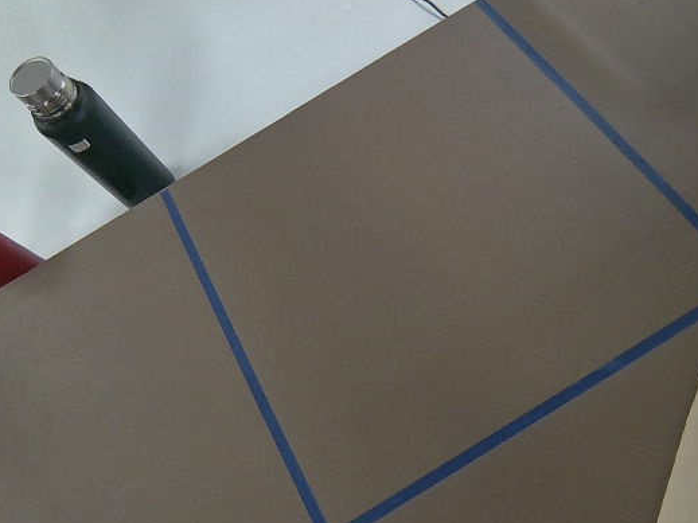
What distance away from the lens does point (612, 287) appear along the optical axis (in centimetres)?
52.2

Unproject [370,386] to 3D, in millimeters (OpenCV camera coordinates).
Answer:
(19, 108, 537)

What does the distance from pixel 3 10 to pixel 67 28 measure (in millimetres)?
152

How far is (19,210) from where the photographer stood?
2.828 ft

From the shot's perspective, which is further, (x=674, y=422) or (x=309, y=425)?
(x=309, y=425)

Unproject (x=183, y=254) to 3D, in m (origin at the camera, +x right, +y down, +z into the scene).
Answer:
(-0.168, -0.007, 0.641)

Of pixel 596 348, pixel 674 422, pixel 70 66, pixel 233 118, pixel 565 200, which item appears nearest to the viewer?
pixel 674 422

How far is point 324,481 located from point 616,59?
48.3 cm

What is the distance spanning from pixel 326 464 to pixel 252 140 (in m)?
0.350

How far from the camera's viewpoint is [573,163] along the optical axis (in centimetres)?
57.8

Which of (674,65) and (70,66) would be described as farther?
(70,66)

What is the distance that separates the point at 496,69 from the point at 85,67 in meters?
0.629

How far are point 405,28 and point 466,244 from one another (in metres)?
0.389

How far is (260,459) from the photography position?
53.4 cm

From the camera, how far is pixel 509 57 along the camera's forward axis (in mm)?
643

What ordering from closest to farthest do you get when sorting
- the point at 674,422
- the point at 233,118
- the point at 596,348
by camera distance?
the point at 674,422 < the point at 596,348 < the point at 233,118

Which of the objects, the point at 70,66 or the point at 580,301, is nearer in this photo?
the point at 580,301

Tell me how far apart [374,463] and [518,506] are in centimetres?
11.7

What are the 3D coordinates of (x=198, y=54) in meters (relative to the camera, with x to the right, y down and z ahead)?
(-0.214, -0.294, 0.901)

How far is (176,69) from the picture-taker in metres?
0.899

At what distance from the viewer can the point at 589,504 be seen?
0.460 meters

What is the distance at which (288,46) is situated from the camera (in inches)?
34.05

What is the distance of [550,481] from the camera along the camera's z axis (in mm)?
473
